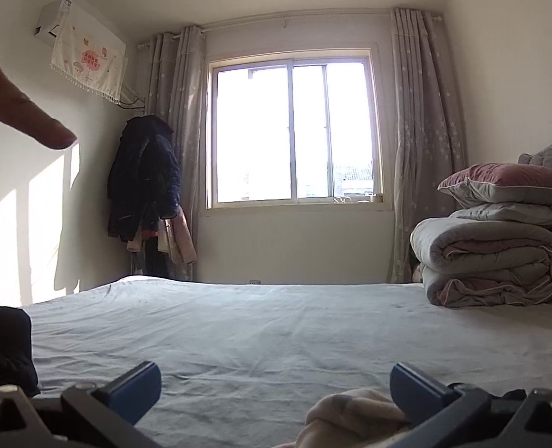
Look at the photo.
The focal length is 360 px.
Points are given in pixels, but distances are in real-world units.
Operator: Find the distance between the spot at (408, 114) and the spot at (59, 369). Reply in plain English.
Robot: Measured in 3D, the distance from the spot at (408, 114) to the spot at (59, 369) is 8.5ft.
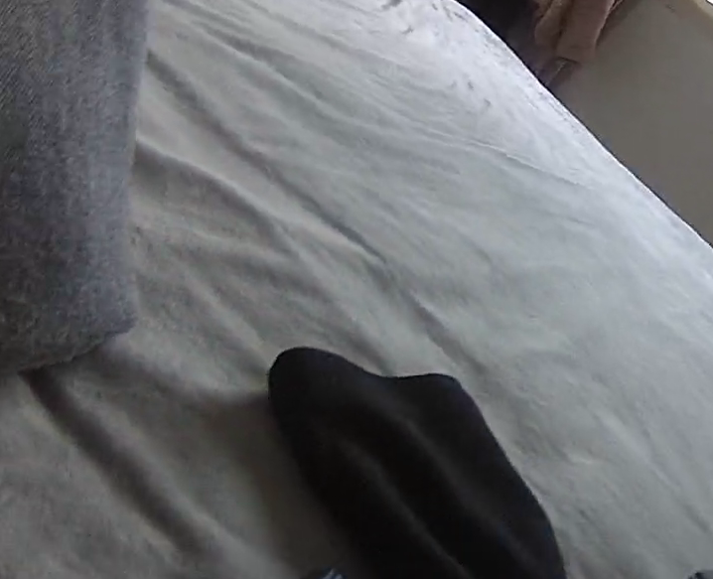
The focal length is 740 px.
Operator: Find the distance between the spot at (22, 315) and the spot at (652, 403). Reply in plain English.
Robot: Measured in 3D, the distance from the spot at (22, 315) to the spot at (652, 403) is 1.2ft.
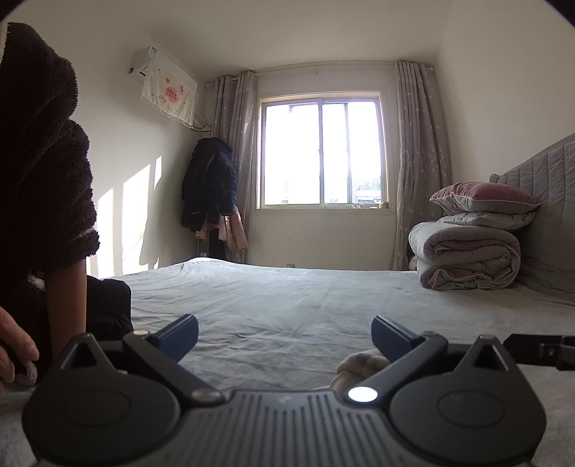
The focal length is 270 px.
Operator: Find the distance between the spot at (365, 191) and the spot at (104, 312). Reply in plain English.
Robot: Measured in 3D, the distance from the spot at (365, 191) to the spot at (104, 312) is 8.8ft.
